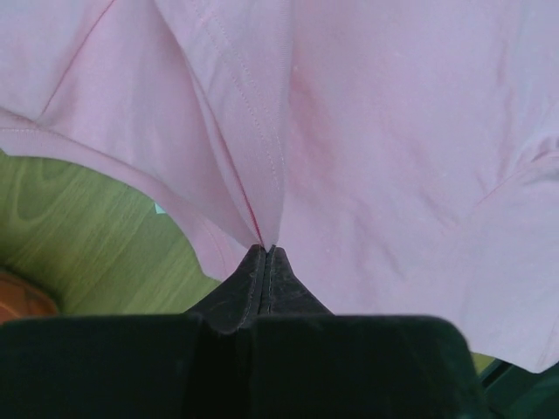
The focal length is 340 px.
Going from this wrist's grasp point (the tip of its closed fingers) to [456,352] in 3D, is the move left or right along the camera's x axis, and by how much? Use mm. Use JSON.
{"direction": "right", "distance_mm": 22}

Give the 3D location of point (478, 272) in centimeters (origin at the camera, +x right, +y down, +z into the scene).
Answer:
(16.2, 4.8, 28.0)

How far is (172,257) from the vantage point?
0.813 ft

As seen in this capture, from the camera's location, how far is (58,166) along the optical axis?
8.62 inches

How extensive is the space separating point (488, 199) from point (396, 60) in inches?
5.02

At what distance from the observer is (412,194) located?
0.249m

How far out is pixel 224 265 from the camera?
252 millimetres

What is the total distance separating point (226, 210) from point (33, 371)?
195 millimetres

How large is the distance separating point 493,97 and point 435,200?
3.14 inches

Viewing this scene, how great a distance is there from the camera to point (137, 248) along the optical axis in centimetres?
24.3

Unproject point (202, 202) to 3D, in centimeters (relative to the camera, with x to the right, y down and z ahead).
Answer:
(-5.2, -0.8, 22.4)

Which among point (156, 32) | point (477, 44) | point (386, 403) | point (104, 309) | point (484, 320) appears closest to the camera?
point (386, 403)

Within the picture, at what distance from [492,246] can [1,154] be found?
0.357m

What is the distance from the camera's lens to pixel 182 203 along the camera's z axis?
23.3 centimetres

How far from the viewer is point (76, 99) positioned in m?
0.200

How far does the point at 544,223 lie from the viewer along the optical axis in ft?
0.888

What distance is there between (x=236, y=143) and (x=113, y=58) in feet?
0.283

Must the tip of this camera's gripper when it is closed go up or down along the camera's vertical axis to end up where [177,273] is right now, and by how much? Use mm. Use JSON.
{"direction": "down", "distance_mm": 28}

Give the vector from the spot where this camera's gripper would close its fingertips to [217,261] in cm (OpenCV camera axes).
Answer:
(-4.1, 1.8, 10.2)

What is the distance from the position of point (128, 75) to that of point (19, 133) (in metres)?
0.073

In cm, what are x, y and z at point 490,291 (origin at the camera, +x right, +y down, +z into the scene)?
(17.7, 6.6, 28.8)

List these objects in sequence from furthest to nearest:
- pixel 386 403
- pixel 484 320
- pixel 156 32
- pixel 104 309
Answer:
pixel 484 320, pixel 104 309, pixel 156 32, pixel 386 403

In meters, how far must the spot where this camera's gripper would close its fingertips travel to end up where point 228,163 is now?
0.077

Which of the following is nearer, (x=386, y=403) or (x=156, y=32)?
(x=386, y=403)

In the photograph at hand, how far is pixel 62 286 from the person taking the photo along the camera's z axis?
0.806 ft

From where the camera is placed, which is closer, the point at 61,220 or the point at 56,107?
the point at 56,107

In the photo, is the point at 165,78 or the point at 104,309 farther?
the point at 104,309
